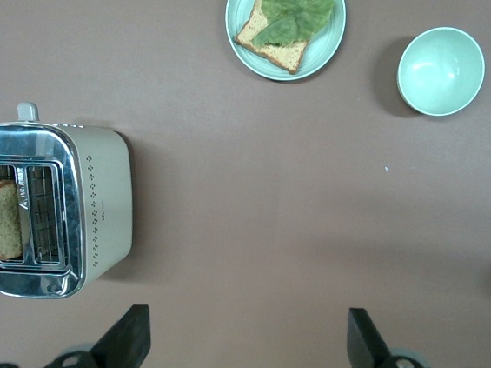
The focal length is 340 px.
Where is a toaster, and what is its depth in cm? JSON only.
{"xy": [69, 169], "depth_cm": 45.0}
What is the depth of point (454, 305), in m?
0.64
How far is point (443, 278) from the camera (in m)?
0.63
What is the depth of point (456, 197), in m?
0.61
